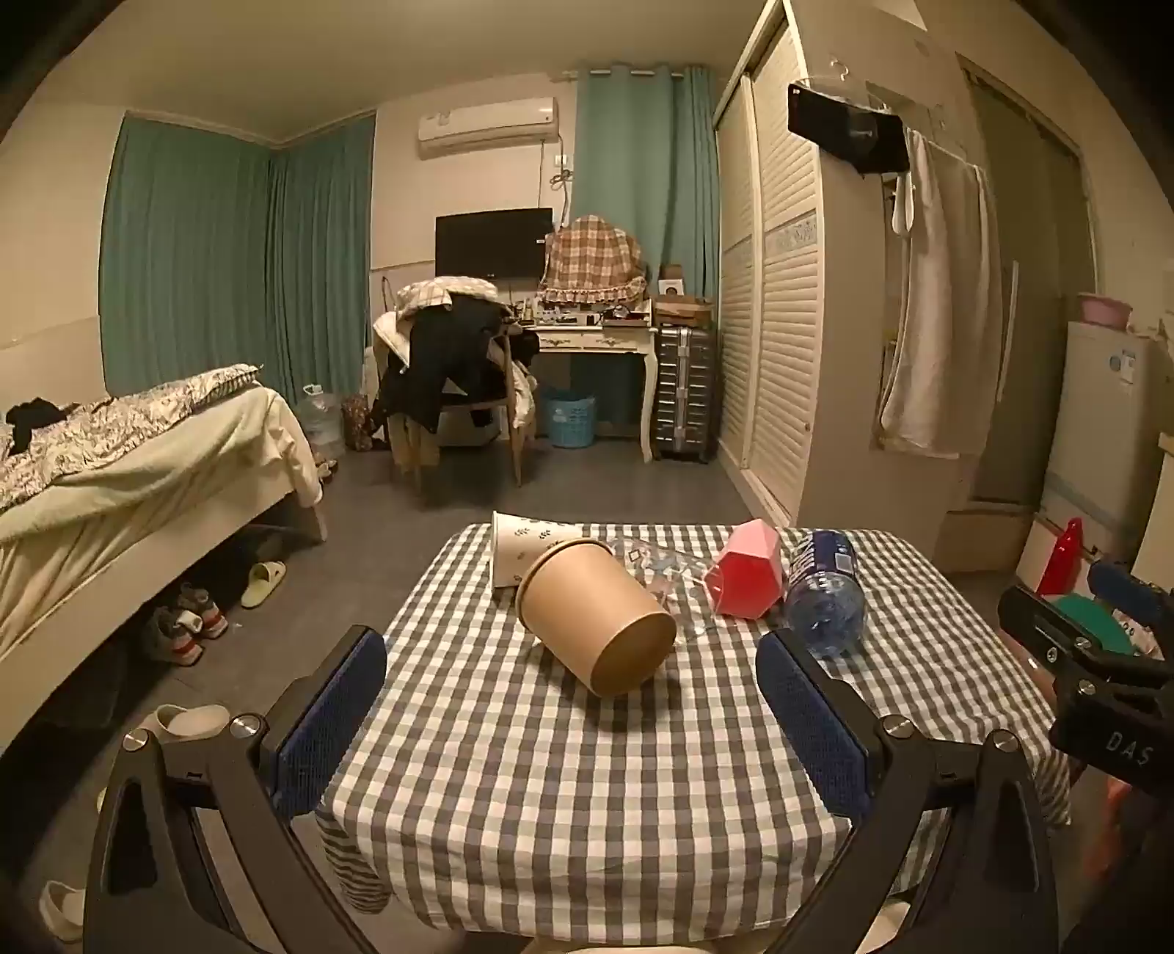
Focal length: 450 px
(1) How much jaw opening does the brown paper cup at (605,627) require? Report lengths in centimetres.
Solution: Just about 7.1 cm.
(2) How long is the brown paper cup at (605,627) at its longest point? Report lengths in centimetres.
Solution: It's 11.2 cm long.
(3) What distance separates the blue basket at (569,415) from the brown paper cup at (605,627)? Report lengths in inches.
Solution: About 88.4 in, straight-line.
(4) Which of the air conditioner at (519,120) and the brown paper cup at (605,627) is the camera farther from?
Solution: The air conditioner is farther.
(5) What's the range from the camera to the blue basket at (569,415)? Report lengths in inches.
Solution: 96.0 in, roughly.
